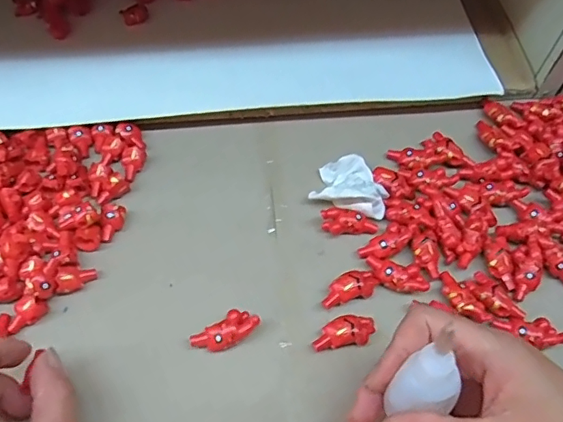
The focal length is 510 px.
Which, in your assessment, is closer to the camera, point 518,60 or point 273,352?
point 273,352

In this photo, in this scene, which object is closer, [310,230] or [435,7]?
[310,230]

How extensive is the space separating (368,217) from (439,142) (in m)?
0.094

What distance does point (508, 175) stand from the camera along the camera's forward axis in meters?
0.384

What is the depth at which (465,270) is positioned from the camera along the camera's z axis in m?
0.347

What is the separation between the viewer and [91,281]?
1.110 ft

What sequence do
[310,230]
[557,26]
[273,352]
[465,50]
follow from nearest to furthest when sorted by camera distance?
[273,352] → [310,230] → [557,26] → [465,50]

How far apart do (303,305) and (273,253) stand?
0.042m

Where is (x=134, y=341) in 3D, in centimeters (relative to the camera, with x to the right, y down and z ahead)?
(-9.3, 8.3, 32.1)

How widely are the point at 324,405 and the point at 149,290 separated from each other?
0.442 ft

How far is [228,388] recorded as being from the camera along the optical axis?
31.1 cm

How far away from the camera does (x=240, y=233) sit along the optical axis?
1.183 feet

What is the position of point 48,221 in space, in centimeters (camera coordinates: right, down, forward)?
(-16.2, 0.8, 35.2)

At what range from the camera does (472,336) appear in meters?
0.246

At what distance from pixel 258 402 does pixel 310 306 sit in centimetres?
6.8

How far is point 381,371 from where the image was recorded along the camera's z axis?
0.841 ft

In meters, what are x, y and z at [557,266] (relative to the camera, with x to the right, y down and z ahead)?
(0.185, 0.037, 0.345)

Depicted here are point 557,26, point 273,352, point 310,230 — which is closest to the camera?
point 273,352

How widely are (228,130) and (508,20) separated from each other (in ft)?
0.913

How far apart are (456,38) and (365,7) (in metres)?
0.091

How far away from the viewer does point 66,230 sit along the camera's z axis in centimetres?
34.4

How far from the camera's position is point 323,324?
1.075 feet

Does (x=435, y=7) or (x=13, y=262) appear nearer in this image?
(x=13, y=262)
